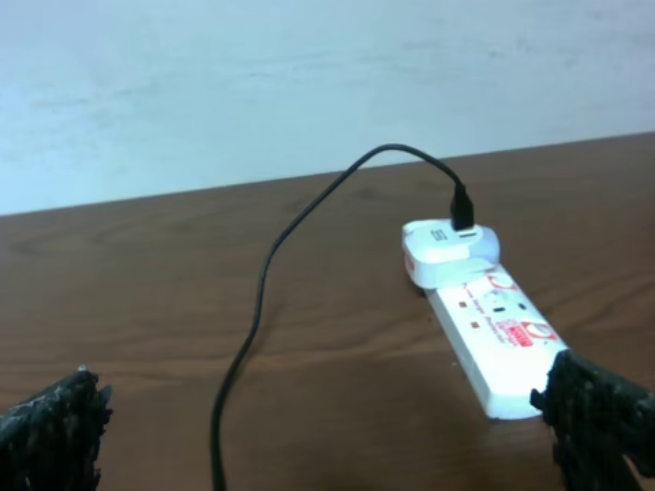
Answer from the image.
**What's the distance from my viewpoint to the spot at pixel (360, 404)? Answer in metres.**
Looks like 0.290 m.

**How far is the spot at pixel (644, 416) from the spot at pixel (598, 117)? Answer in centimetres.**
Roughly 68.3 cm.

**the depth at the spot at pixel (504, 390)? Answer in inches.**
The spot at pixel (504, 390) sits about 10.4 in away.

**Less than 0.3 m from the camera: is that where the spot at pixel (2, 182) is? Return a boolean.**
false

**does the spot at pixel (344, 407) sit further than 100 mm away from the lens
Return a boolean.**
true

